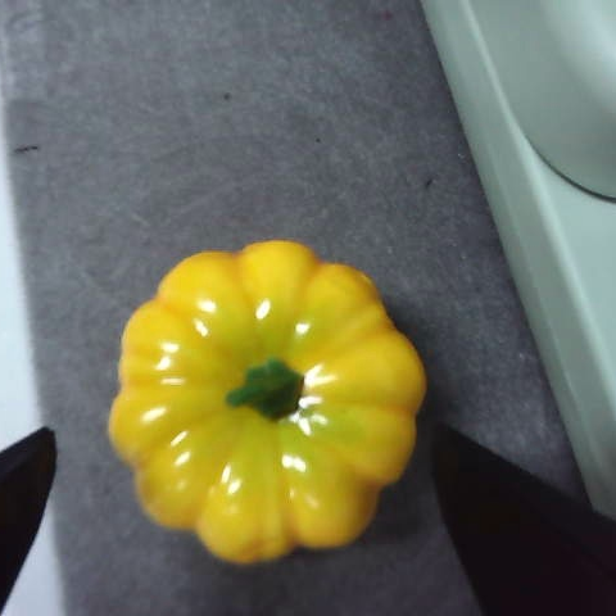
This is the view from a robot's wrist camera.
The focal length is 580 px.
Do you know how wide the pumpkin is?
73 millimetres
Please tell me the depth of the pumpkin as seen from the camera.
129 millimetres
